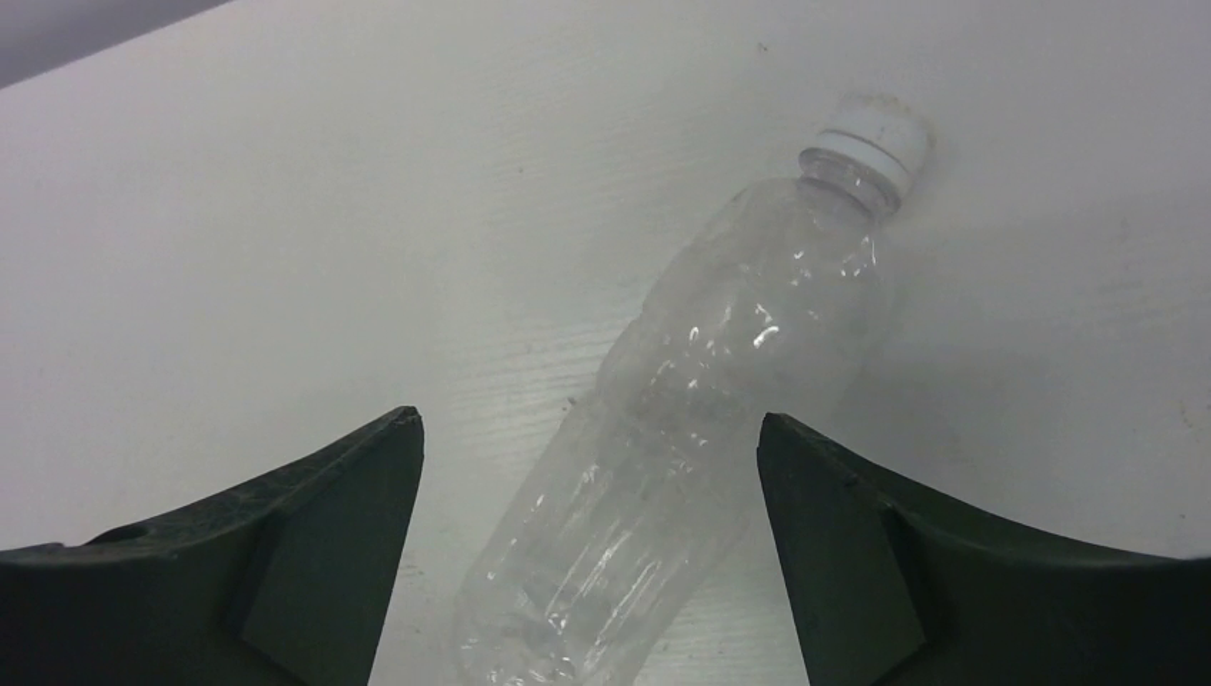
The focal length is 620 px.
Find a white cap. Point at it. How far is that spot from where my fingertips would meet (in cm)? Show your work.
Where the fingertips would meet: at (588, 418), depth ≈ 14.9 cm
White cap: at (876, 135), depth ≈ 19.8 cm
Ahead = object depth - fingertip depth = 19.8 - 14.9 = 4.9 cm
Right of the fingertips ≈ 9.1 cm
Down from the fingertips ≈ -8.5 cm
Distance = √(ahead² + right² + down²) = √(4.9² + 9.1² + (-8.5)²) = 13.4 cm
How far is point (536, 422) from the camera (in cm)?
23.8
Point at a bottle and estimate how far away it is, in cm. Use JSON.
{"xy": [754, 332], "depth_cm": 21.4}
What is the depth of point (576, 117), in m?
0.236
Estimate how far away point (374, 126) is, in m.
0.257
